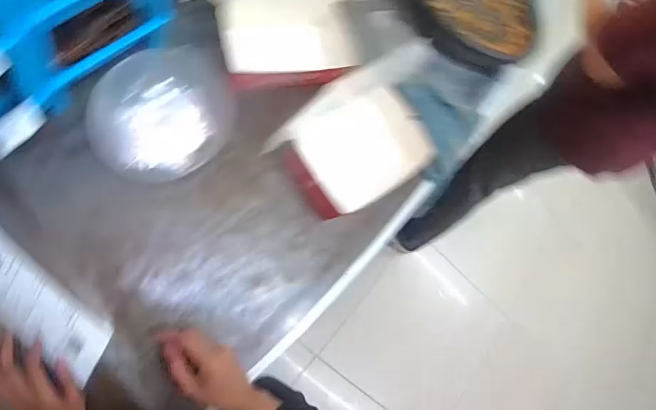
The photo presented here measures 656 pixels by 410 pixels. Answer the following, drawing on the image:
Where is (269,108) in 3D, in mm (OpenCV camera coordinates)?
(-82, -136, 608)

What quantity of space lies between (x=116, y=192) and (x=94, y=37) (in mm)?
214

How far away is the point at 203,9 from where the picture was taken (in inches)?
22.31

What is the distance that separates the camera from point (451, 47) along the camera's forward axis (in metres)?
0.751

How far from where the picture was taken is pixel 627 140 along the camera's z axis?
123.0 cm

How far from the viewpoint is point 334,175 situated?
56.0 centimetres

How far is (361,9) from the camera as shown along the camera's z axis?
65.9 cm

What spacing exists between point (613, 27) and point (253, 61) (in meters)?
0.626

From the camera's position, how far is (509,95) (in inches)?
33.07

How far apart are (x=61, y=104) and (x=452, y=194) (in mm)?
1062

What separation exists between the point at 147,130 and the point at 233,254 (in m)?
0.194

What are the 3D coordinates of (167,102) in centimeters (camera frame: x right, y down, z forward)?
(-20.4, -12.8, 52.6)

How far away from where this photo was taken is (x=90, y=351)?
0.456 metres

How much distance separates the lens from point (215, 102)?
1.823 feet

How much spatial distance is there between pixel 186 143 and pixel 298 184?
16.2 cm

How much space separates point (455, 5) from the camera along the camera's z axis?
30.13 inches

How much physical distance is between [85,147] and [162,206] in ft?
0.417

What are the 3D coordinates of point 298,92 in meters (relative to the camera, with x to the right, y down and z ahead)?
(-0.043, -0.164, 0.631)
